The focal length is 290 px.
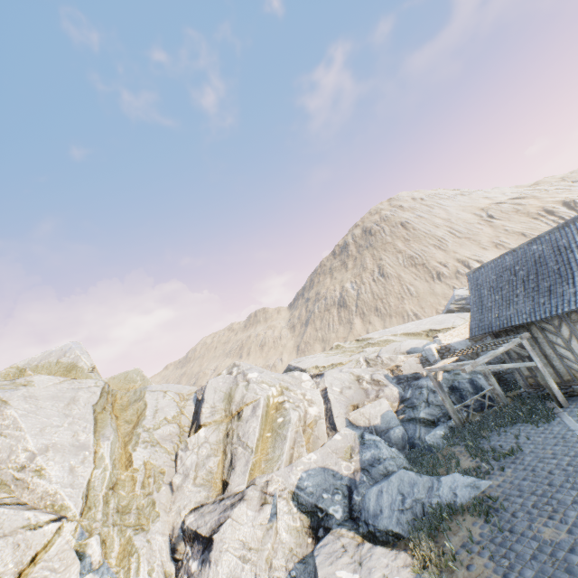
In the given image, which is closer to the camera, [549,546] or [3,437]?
[549,546]

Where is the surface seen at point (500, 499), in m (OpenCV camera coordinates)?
(6.01, 5.99, 8.20)

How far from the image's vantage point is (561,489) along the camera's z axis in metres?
7.60

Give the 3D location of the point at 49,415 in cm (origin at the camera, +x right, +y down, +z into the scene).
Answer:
(-1056, 559, 1273)

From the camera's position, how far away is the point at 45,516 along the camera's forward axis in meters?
9.67

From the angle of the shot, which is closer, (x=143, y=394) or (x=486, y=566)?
(x=486, y=566)

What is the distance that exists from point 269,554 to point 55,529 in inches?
280

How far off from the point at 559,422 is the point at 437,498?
5861 millimetres

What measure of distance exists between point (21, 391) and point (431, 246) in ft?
266

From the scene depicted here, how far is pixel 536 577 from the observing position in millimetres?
5789

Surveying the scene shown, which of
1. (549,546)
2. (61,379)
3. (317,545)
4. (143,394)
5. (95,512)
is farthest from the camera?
(143,394)

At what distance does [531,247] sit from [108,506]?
20984 millimetres

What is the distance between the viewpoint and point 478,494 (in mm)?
8820

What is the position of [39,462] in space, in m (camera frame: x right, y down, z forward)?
(-9.35, 6.51, 10.82)

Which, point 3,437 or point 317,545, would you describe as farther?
point 3,437

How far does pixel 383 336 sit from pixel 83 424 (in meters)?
26.8

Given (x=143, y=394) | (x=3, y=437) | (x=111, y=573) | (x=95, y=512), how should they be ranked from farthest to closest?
1. (x=143, y=394)
2. (x=3, y=437)
3. (x=95, y=512)
4. (x=111, y=573)

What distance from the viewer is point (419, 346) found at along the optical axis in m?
24.2

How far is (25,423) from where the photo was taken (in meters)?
11.9

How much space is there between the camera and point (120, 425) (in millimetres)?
15133

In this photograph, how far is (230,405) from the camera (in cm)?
1571

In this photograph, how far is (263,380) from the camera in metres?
17.1

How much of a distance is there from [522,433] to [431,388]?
557cm
